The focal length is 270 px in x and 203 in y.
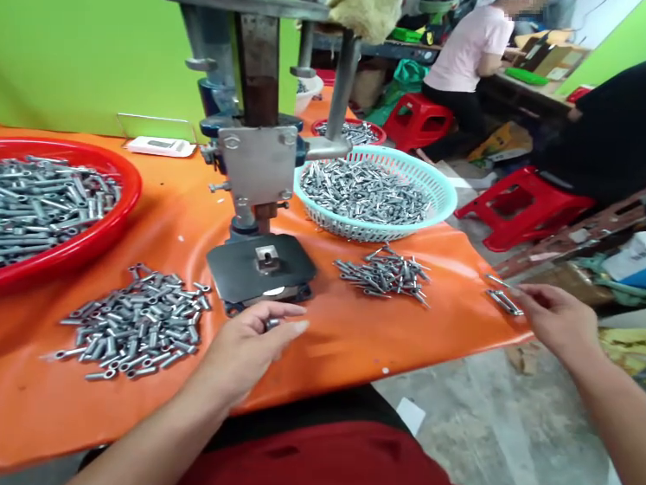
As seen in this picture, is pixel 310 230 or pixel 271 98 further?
pixel 310 230

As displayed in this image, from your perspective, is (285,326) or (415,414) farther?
(415,414)

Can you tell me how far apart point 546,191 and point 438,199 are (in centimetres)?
100.9

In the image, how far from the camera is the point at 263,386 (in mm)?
315

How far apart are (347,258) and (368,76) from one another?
261.2 centimetres

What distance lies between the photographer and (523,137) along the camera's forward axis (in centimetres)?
161.8

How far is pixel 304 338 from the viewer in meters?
0.354

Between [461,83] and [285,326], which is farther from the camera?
[461,83]

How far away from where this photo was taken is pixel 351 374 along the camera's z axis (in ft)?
1.087

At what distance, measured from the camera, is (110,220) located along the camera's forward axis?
32.7cm

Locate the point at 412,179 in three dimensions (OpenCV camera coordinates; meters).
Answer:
(0.189, -0.176, 0.548)

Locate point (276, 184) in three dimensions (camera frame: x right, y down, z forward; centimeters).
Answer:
(-3.9, -6.4, 22.1)

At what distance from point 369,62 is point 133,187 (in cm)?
282.8

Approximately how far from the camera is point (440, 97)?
1.643m

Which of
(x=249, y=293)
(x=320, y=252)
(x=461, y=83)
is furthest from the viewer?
(x=461, y=83)

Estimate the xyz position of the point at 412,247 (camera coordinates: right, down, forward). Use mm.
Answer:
(159, 10, 475)

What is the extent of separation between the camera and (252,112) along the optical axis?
15.8 cm

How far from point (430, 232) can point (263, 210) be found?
1.187 ft

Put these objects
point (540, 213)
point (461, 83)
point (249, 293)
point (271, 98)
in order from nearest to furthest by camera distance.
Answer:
point (271, 98)
point (249, 293)
point (540, 213)
point (461, 83)

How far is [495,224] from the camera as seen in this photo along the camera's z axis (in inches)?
52.68

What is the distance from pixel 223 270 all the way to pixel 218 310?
0.067 meters

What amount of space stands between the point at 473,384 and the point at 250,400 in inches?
38.97

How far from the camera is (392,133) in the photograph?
1.854 meters
